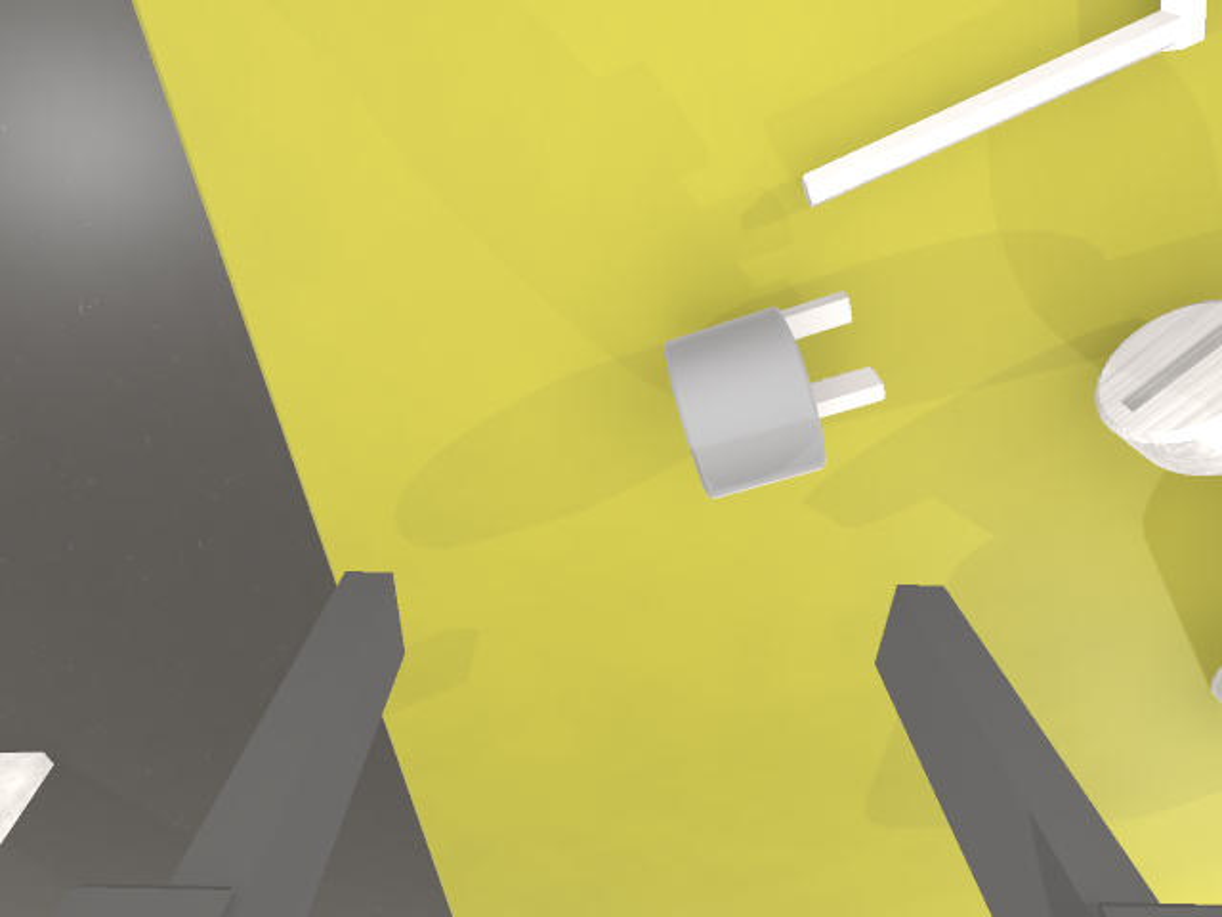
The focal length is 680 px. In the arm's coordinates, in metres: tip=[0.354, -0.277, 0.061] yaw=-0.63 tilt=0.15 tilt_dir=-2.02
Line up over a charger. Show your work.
Charger: pixel (760, 396)
Where the gripper would land: (631, 467)
Offset right in the image ≈ 0.023 m
Offset up in the image ≈ 0.046 m
Image right, in the arm's axes = (cos(yaw), sin(yaw)) = (cos(-0.63), sin(-0.63)) = (0.808, -0.589)
Image up, in the arm's axes = (-sin(yaw), cos(yaw)) = (0.589, 0.808)
Move = offset right * image right + offset up * image up = 0.023 * (0.808, -0.589) + 0.046 * (0.589, 0.808) = (0.046, 0.024) m
Goal = tip + move = (0.354, -0.277) + (0.046, 0.024) = (0.400, -0.253) m
Distance to move = sqrt(0.046^2 + 0.024^2) = 0.052 m
Lined up before the move (within 0.02 m)? 0.052 >= 0.02, so no
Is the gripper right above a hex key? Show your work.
Hex key: pixel (1012, 98)
Where the gripper would land: (631, 467)
Offset right in the image ≈ 0.071 m
Offset up in the image ≈ 0.098 m
Image right, in the arm's axes = (cos(yaw), sin(yaw)) = (cos(-0.63), sin(-0.63)) = (0.808, -0.589)
Image up, in the arm's axes = (-sin(yaw), cos(yaw)) = (0.589, 0.808)
Move = offset right * image right + offset up * image up = 0.071 * (0.808, -0.589) + 0.098 * (0.589, 0.808) = (0.115, 0.037) m
Goal = tip + move = (0.354, -0.277) + (0.115, 0.037) = (0.469, -0.240) m
Distance to move = sqrt(0.115^2 + 0.037^2) = 0.121 m
Lined up (within 0.02 m)? 0.121 >= 0.02, so no
